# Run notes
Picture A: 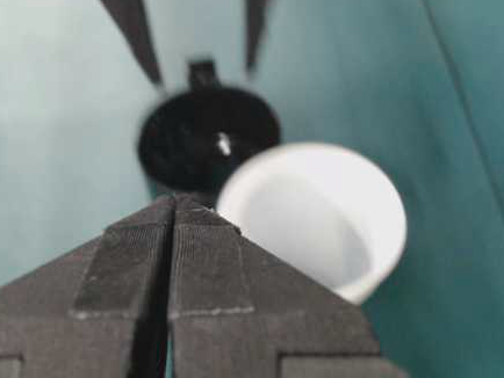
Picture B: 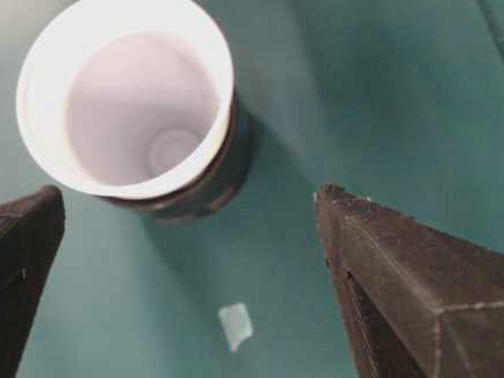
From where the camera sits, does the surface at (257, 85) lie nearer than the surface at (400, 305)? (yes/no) no
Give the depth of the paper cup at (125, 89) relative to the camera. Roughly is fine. 32 cm
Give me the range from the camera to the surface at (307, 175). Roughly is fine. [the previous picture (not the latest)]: 36 cm
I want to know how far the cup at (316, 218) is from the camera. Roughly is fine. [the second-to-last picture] 38 cm
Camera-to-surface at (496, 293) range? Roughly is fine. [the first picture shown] 38 cm
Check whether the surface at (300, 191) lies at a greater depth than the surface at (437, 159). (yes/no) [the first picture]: no
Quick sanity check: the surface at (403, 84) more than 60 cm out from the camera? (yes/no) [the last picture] no
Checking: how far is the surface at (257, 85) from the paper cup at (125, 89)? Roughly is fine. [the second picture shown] 7 cm
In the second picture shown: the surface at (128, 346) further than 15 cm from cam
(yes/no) yes
